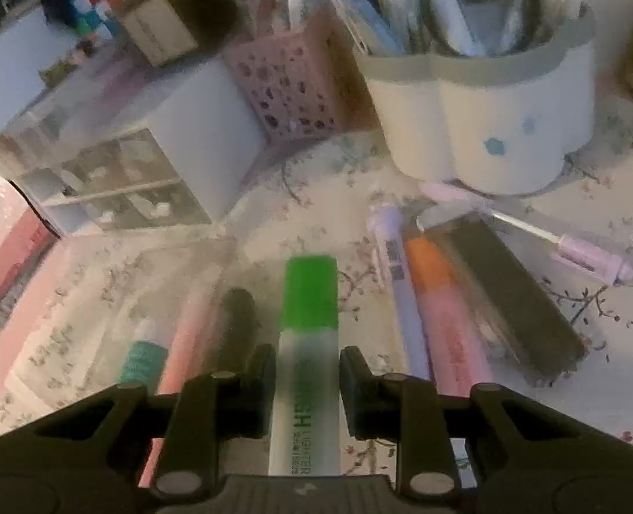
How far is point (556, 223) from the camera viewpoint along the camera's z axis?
20.6cm

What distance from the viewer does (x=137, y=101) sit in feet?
0.974

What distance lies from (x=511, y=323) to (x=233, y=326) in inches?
5.45

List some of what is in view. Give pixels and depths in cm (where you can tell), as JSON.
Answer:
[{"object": "green highlighter", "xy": [308, 346]}, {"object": "white pen holder", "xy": [487, 127], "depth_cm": 19.8}]

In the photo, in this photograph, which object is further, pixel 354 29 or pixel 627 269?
pixel 354 29

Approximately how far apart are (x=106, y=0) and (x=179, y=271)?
0.767 ft

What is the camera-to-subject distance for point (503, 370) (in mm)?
170

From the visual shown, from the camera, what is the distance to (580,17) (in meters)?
0.172

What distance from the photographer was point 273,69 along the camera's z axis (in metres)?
0.303

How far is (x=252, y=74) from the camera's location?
0.312 metres

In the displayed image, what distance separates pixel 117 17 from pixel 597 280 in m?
0.375

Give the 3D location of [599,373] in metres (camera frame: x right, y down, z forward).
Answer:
(0.121, 0.049, 0.149)

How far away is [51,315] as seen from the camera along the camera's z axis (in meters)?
0.322

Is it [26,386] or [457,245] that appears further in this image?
[26,386]

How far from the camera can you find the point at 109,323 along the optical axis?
0.930ft

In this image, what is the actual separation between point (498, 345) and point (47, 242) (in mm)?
633

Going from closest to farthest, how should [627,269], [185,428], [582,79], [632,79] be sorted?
[185,428], [627,269], [582,79], [632,79]

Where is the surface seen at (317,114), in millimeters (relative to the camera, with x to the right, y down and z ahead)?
(1, -113, 329)
